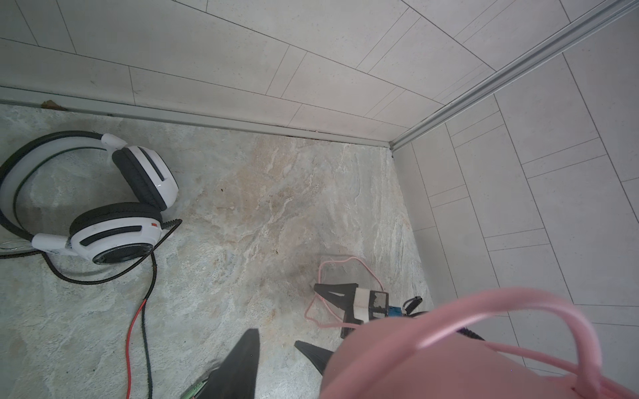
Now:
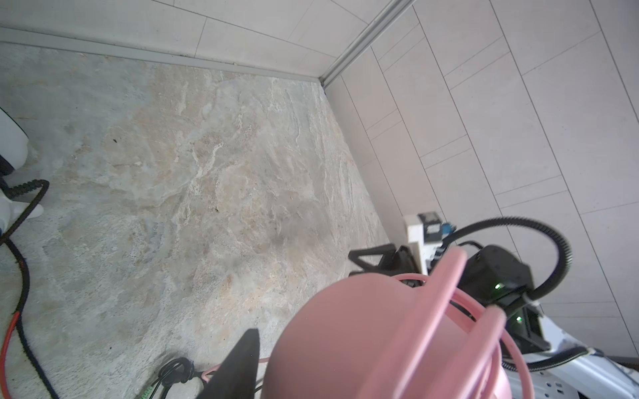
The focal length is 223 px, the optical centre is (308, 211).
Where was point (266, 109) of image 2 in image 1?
[333, 170]
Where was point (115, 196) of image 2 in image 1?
[213, 230]
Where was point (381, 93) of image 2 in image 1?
[449, 166]
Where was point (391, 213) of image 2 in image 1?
[444, 286]
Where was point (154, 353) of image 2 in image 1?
[209, 356]
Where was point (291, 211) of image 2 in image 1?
[337, 264]
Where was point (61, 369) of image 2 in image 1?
[156, 346]
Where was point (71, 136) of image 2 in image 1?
[198, 185]
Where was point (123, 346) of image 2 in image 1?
[192, 343]
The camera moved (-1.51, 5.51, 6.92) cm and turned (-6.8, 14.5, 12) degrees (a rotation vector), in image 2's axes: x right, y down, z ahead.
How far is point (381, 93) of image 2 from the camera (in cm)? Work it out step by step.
In image 1: (449, 166)
Lens distortion: small, but non-square pixels can throw off triangulation
Estimated depth ~ 71.5 cm
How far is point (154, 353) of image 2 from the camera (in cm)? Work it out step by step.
In image 1: (209, 356)
Lens distortion: small, but non-square pixels can throw off triangulation
Estimated depth ~ 28.9 cm
